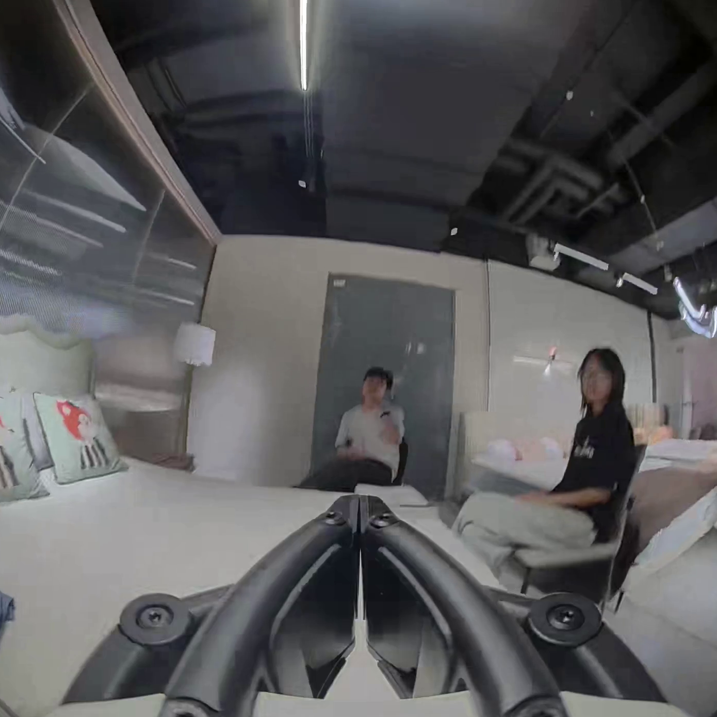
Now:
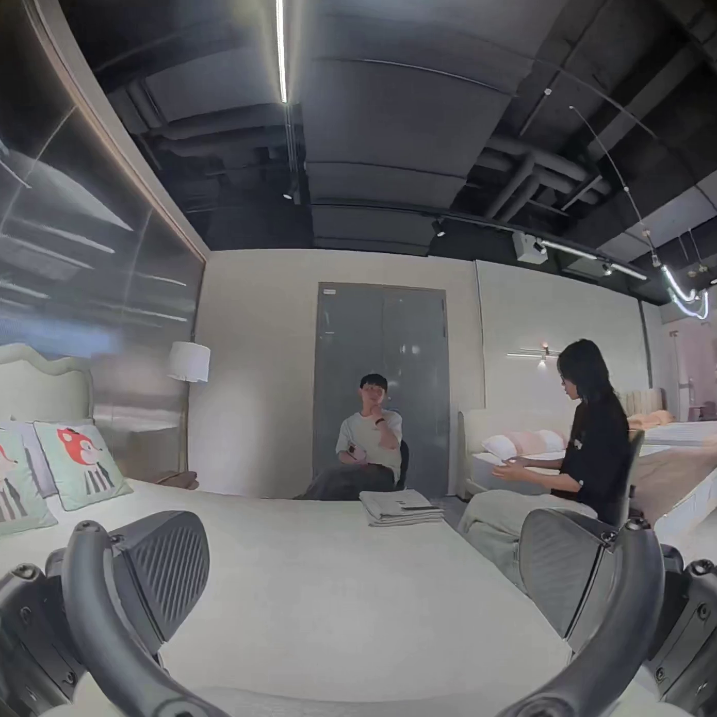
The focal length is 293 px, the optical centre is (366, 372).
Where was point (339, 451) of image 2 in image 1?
[338, 444]
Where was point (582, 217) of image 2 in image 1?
[596, 225]
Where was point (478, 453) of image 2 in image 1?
[478, 456]
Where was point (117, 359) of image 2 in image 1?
[122, 338]
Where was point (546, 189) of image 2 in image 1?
[562, 194]
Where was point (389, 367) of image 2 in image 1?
[395, 362]
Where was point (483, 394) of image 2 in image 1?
[486, 396]
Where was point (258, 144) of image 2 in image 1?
[275, 130]
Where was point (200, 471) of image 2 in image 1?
[198, 455]
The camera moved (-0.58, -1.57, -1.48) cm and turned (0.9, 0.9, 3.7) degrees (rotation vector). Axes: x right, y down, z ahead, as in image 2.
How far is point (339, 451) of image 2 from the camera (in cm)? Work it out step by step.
In image 1: (338, 444)
Lens distortion: small
With the camera's turn undone = (338, 444) rotated by (-0.9, -0.9, -3.7) degrees = (338, 451)
Disparity in x = 338 - 339 = -1 px, too small to triangulate
Estimated depth ≈ 205.7 cm
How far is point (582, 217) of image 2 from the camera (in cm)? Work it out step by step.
In image 1: (596, 225)
Lens distortion: too large to triangulate
Estimated depth ≈ 300.8 cm
